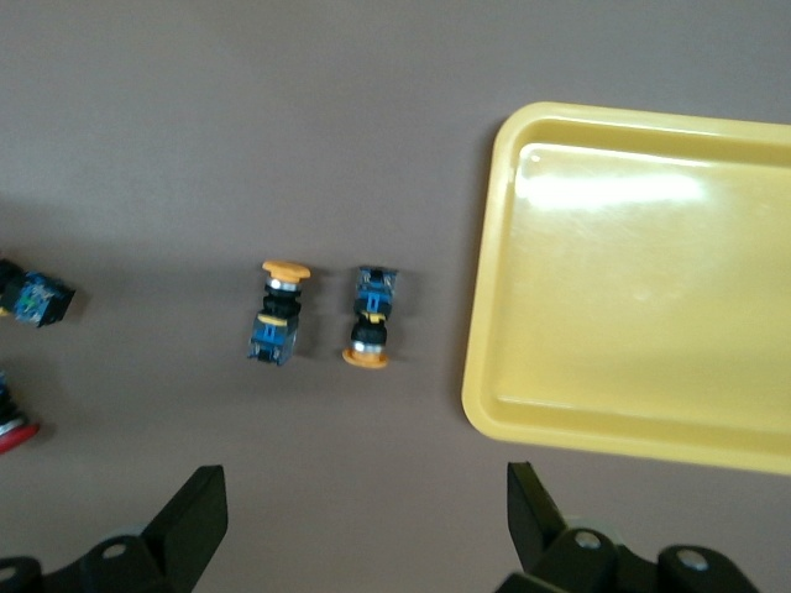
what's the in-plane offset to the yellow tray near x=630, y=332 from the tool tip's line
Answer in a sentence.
Move 21 centimeters right and 0 centimeters up.

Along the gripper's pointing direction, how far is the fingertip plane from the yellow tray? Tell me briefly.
Roughly 23 centimeters ahead of the tips.

